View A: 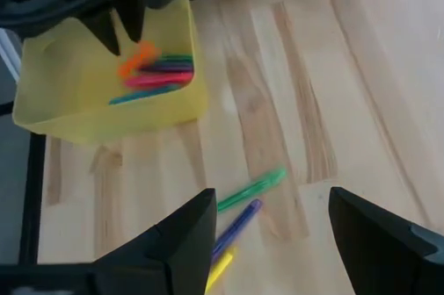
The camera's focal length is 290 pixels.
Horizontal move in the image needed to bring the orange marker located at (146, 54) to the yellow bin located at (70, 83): left.
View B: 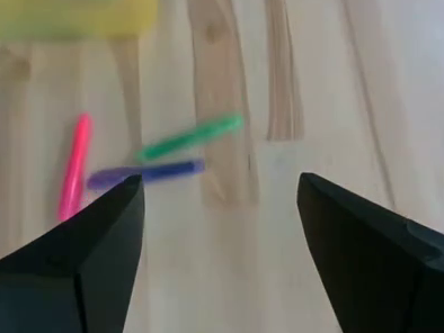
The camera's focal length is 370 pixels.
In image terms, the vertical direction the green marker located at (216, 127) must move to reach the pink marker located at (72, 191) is down.
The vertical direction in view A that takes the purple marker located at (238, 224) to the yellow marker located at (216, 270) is down.
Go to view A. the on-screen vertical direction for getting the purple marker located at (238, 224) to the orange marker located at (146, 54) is up
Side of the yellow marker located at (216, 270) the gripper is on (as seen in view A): right
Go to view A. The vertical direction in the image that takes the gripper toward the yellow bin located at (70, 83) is up.
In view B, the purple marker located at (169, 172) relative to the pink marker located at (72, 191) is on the right.
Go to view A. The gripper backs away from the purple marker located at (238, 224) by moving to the right.
